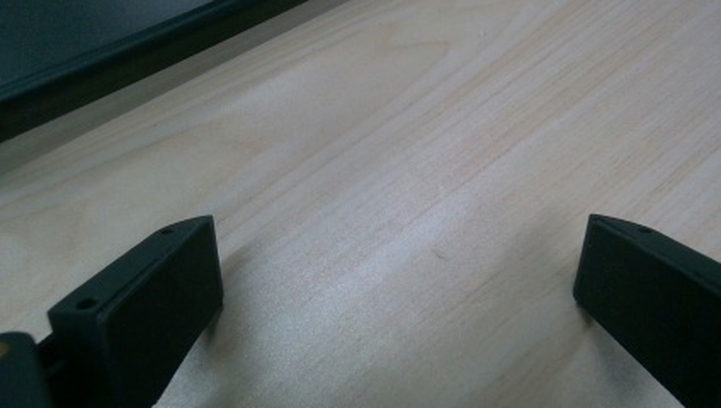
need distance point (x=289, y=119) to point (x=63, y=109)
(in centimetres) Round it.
8 cm or so.
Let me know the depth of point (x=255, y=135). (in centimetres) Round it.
Point (x=255, y=135) sits about 13 cm away.
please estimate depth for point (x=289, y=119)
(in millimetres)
It's roughly 130 mm from the lens.
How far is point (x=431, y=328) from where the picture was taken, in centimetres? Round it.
Approximately 10 cm.
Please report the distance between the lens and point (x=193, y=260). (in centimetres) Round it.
Approximately 7 cm.
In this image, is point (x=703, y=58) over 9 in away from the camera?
No
